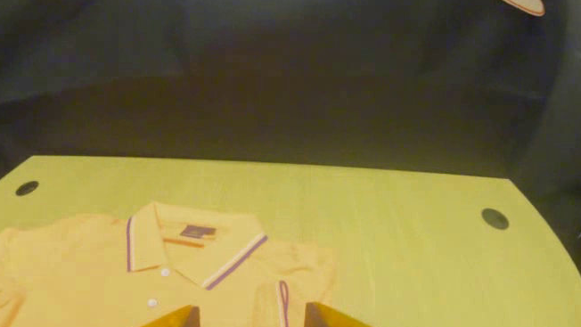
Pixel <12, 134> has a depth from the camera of 42.6 centimetres.
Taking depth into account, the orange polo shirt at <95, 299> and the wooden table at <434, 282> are 36.1 centimetres apart.
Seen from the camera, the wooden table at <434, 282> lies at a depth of 26.1 centimetres.
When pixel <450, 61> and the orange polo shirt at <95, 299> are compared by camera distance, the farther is pixel <450, 61>.
